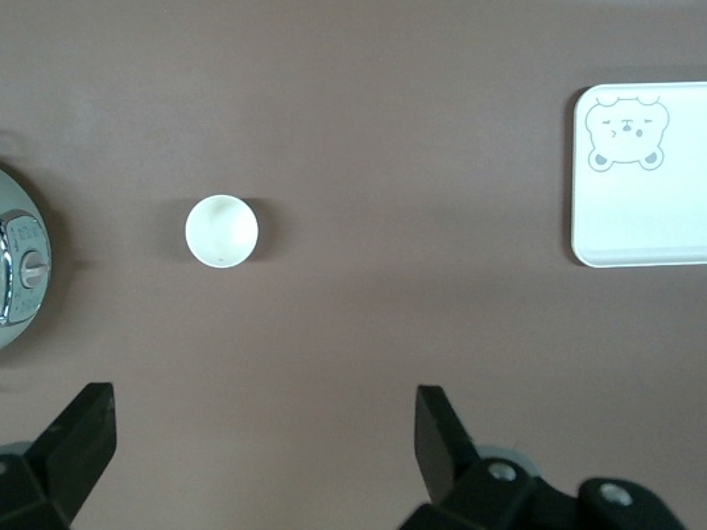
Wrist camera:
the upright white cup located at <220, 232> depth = 55cm
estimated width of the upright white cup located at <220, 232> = 8cm
